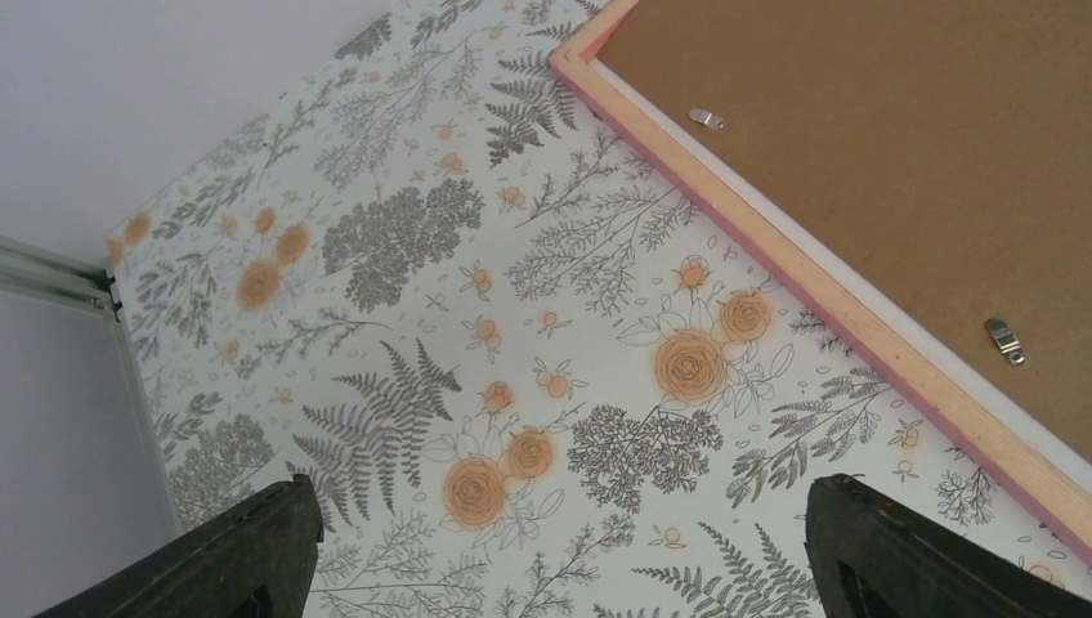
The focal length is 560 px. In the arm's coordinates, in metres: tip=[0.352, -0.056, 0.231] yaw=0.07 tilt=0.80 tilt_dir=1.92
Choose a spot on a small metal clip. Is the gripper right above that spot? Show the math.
Small metal clip: pixel (998, 328)
Spot straight below the gripper: (676, 496)
Offset right in the picture ≈ 0.164 m
Offset up in the picture ≈ 0.077 m
Picture right, in the arm's axes = (cos(yaw), sin(yaw)) = (cos(0.07), sin(0.07)) = (0.998, 0.070)
Picture up, in the arm's axes = (-sin(yaw), cos(yaw)) = (-0.070, 0.998)
Move = offset right * picture right + offset up * picture up = 0.164 * (0.998, 0.070) + 0.077 * (-0.070, 0.998) = (0.158, 0.088) m
New position = tip + move = (0.352, -0.056) + (0.158, 0.088) = (0.510, 0.032) m
Distance to move = sqrt(0.158^2 + 0.088^2) = 0.181 m
Lined up (within 0.02 m)? 0.181 >= 0.02, so no
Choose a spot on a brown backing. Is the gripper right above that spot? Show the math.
Brown backing: pixel (904, 108)
Spot straight below the gripper: (676, 496)
Offset right in the picture ≈ 0.146 m
Offset up in the picture ≈ 0.208 m
Picture right, in the arm's axes = (cos(yaw), sin(yaw)) = (cos(0.07), sin(0.07)) = (0.998, 0.070)
Picture up, in the arm's axes = (-sin(yaw), cos(yaw)) = (-0.070, 0.998)
Move = offset right * picture right + offset up * picture up = 0.146 * (0.998, 0.070) + 0.208 * (-0.070, 0.998) = (0.131, 0.218) m
New position = tip + move = (0.352, -0.056) + (0.131, 0.218) = (0.483, 0.162) m
Distance to move = sqrt(0.131^2 + 0.218^2) = 0.254 m
Lined up (within 0.02 m)? 0.254 >= 0.02, so no
